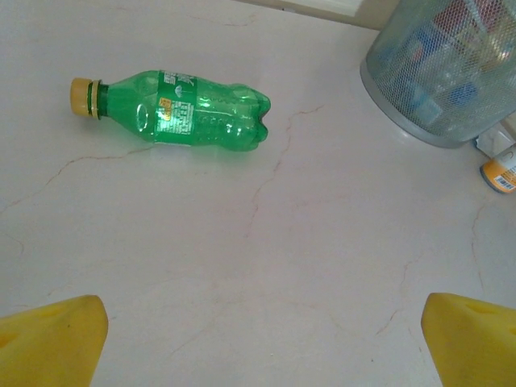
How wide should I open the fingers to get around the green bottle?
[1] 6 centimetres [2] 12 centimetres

1

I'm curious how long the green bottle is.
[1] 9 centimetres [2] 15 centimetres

2

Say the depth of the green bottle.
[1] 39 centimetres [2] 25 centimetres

2

